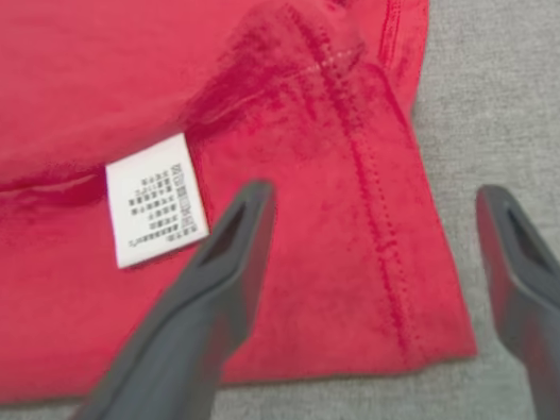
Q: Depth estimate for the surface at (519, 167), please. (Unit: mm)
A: It's about 143 mm away.
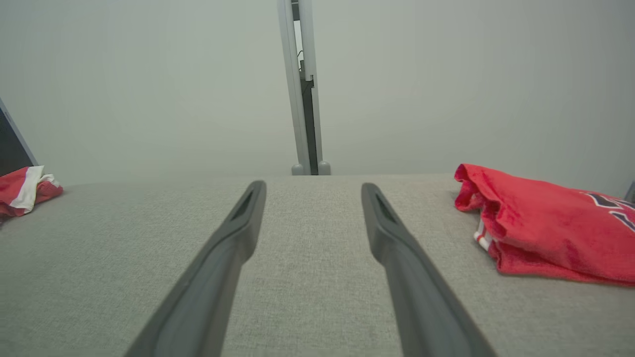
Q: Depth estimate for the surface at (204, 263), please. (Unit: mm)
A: It's about 67 mm away.
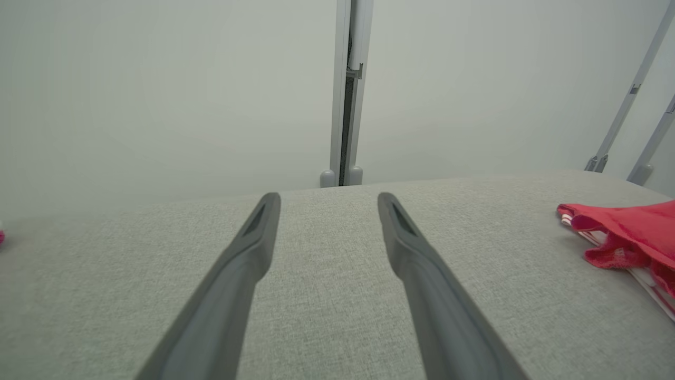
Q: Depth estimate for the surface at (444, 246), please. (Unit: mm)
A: It's about 245 mm away.
